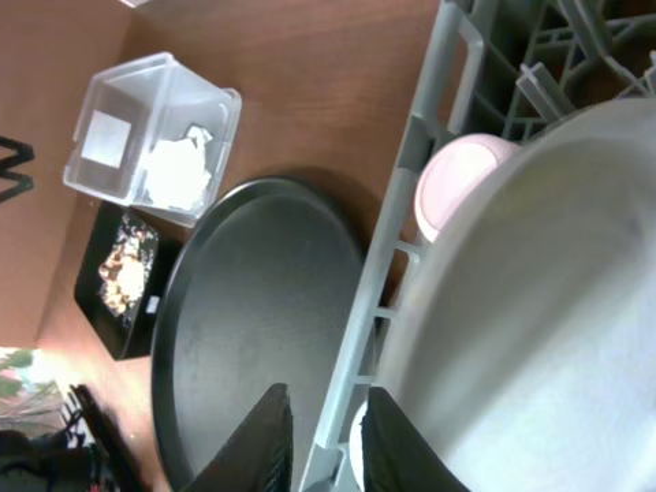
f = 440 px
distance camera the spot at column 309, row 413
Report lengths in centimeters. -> Close to 38.6 cm.
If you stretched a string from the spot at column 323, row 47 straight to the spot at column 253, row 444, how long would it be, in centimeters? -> About 48.9 cm.
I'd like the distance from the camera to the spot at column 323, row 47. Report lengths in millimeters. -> 487 mm from the camera.
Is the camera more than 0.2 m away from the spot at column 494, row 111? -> Yes
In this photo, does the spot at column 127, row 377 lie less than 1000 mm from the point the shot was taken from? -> Yes
